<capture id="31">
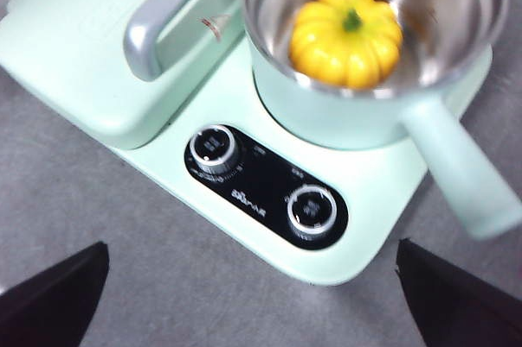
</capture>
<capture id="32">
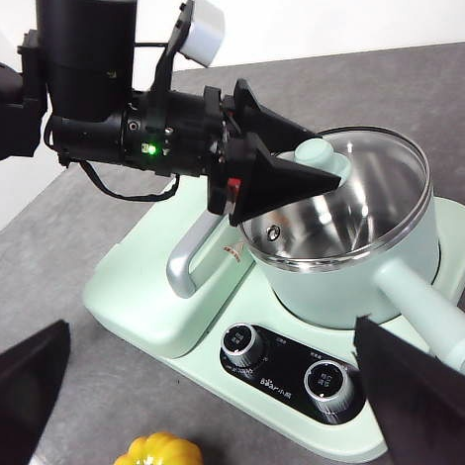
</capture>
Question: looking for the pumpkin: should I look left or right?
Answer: left

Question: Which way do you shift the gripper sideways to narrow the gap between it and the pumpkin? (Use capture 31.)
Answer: right

